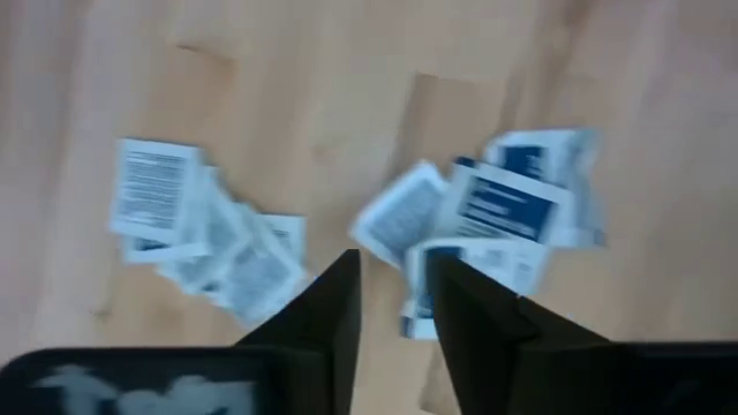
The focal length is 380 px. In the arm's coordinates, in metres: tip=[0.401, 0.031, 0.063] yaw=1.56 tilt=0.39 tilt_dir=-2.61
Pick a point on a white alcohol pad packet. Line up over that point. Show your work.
White alcohol pad packet: pixel (393, 224)
Where the gripper would land: (418, 244)
Error right in the picture ≈ -0.011 m
Error up in the picture ≈ 0.009 m
Picture right, in the arm's axes = (cos(yaw), sin(yaw)) = (cos(1.56), sin(1.56)) = (0.011, 1.000)
Picture up, in the arm's axes = (-sin(yaw), cos(yaw)) = (-1.000, 0.011)
Move = error right × picture right + error up × picture up = -0.011 × (0.011, 1.000) + 0.009 × (-1.000, 0.011) = (-0.009, -0.011) m
Goal = tip + move = (0.401, 0.031) + (-0.009, -0.011) = (0.392, 0.020) m
Length of the move = √((-0.009)² + (-0.011)²) = 0.014 m
Lined up before the move (within 0.02 m)? 0.014 < 0.02, so yes
